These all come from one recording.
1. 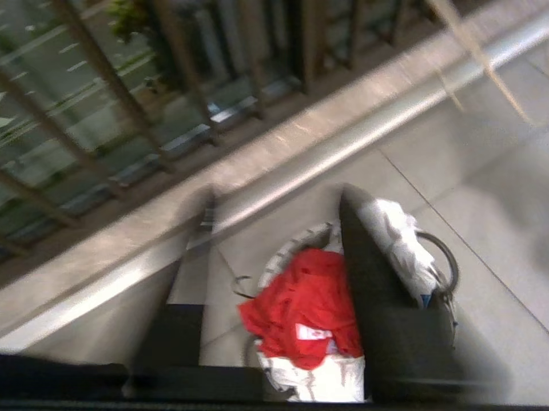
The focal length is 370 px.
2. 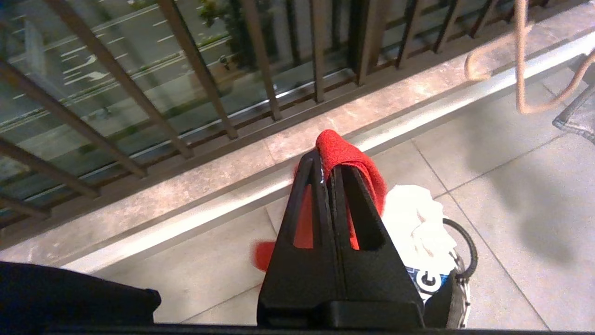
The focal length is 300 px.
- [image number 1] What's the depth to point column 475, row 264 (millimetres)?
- 1107 mm
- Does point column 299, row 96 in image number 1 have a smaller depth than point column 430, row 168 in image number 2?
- yes
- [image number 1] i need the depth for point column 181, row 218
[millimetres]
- 932 mm
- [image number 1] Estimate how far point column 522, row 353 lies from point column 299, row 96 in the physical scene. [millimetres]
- 878 mm
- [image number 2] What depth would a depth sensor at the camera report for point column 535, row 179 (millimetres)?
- 1077 mm
